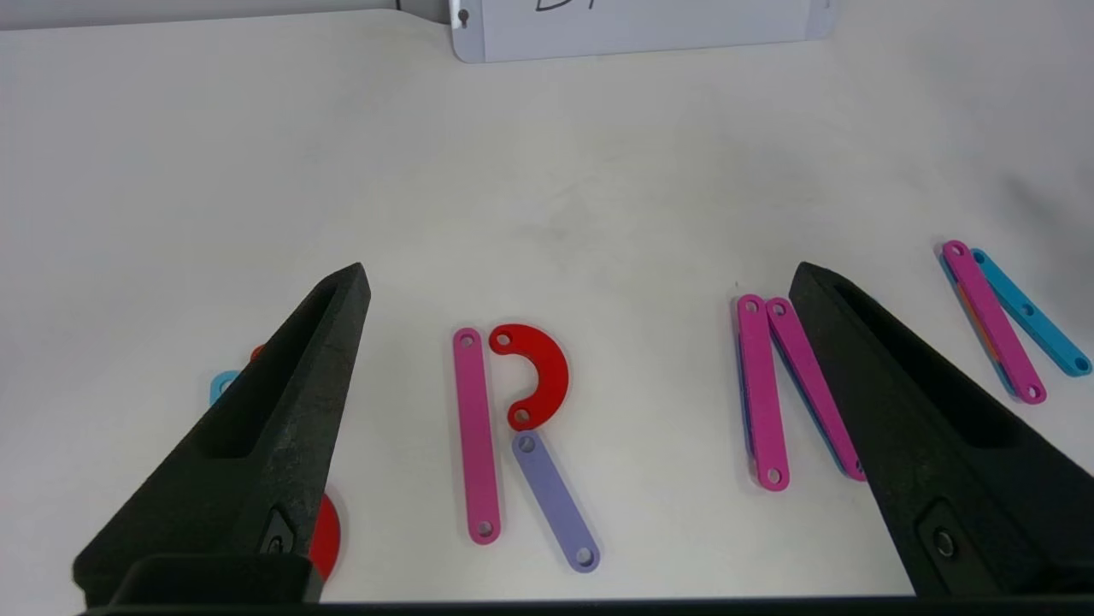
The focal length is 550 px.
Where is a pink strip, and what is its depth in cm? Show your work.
Pixel: (476, 443)
Edges: (467, 327), (485, 543)
Apparent size = √((485 − 467)² + (543 − 327)²) = 217 px
Real size ≈ 12.9 cm
Distance from the camera = focal length × real size / apparent size = 550 × 12.9 / 217 = 32.7 cm
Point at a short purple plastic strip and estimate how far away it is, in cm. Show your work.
Pixel: (537, 467)
Edges: (520, 432), (591, 571)
Apparent size = √((591 − 520)² + (571 − 432)²) = 156 px
Real size ≈ 8.8 cm
Distance from the camera = focal length × real size / apparent size = 550 × 8.8 / 156 = 31.0 cm
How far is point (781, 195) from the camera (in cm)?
43.8
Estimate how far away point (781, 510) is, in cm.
34.0
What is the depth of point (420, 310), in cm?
36.4
